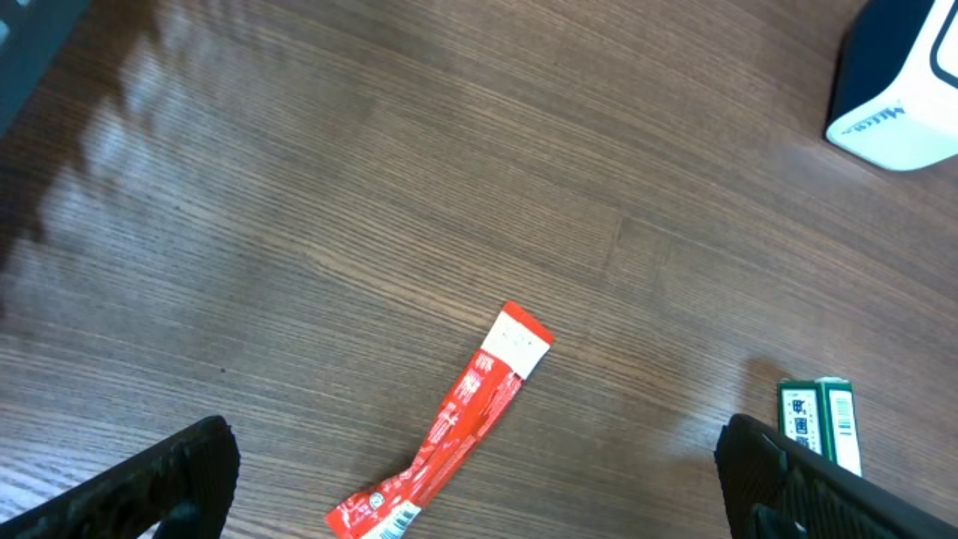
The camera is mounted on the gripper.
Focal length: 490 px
the green packet at <816, 402> distance from fingertips (inches): 12
the red packet at <377, 511> along-axis offset from the gripper tips (inches): 4
sideways offset of the red packet at <377, 511> from fingertips (inches; positive means right): -2
Up/down (gripper camera) from the gripper's centerline to the red packet at <377, 511>: down
